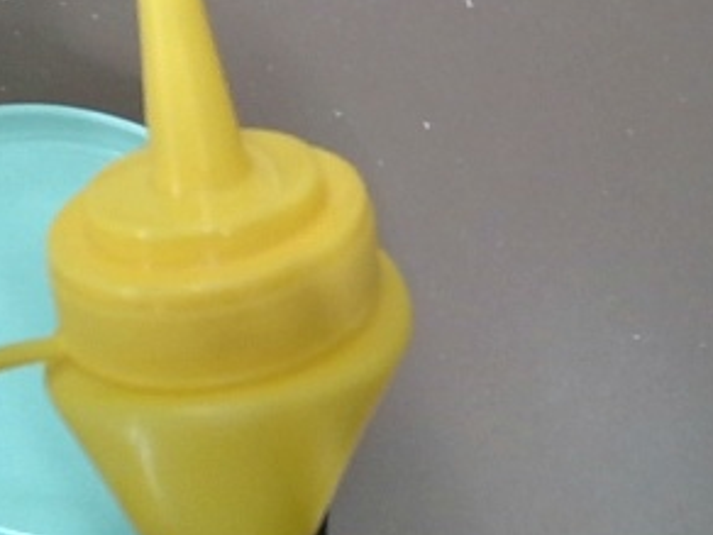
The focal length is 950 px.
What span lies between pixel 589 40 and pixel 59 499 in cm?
26.8

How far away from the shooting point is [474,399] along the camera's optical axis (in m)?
0.384

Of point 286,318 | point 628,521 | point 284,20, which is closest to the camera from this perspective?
point 286,318

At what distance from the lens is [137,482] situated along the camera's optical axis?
10.9 centimetres

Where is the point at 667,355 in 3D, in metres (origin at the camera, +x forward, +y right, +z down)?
(0.385, 0.125, 0.035)

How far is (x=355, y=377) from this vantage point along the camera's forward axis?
10.8 cm

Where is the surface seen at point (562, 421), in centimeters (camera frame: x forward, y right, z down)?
(39.1, 8.3, 6.1)

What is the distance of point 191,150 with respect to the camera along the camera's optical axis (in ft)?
0.335

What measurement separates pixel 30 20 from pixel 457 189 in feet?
0.545

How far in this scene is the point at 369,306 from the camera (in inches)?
4.39

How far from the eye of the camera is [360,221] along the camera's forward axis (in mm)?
110

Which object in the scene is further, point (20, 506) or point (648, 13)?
point (20, 506)

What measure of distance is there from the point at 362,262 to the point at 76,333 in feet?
0.108

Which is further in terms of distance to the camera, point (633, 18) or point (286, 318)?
point (633, 18)

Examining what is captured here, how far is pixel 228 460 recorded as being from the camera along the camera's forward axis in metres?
0.109

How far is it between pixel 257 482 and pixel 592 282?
282 mm

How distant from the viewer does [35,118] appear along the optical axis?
1.020 ft

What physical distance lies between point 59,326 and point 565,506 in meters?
0.331

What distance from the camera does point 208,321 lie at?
0.338 feet

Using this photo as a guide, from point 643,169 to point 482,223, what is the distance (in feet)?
0.213

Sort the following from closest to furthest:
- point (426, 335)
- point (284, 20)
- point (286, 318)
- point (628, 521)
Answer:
point (286, 318) → point (284, 20) → point (426, 335) → point (628, 521)

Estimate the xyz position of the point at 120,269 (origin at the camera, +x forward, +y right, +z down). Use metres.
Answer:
(0.102, -0.025, 0.000)

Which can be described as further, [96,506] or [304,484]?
[96,506]
